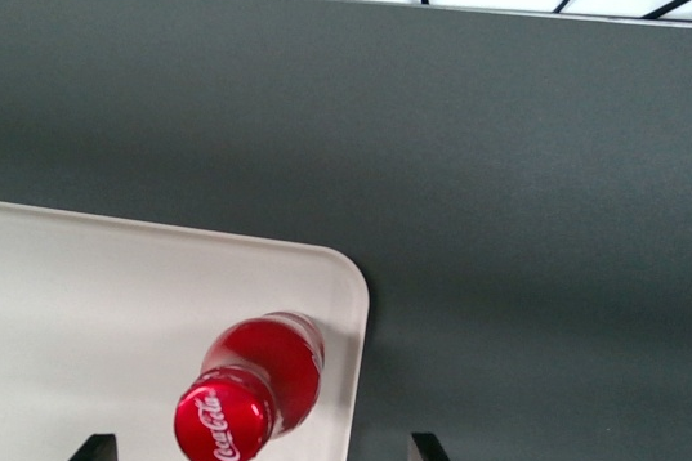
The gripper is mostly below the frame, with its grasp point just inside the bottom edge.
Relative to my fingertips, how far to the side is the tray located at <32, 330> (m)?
0.165 m left
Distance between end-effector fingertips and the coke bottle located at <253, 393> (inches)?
0.8 in
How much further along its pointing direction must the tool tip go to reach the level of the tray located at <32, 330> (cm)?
17.9 cm
